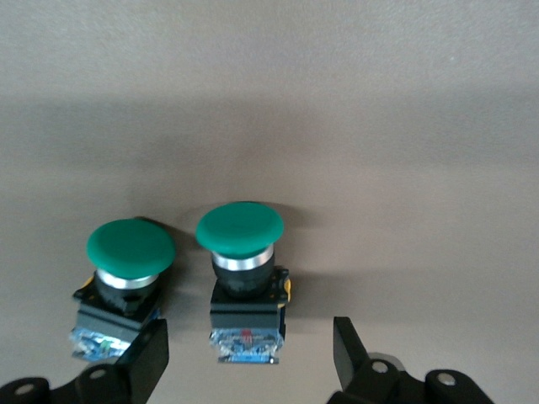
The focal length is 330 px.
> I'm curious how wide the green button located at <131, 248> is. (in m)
0.038 m
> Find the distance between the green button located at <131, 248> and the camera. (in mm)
149 mm
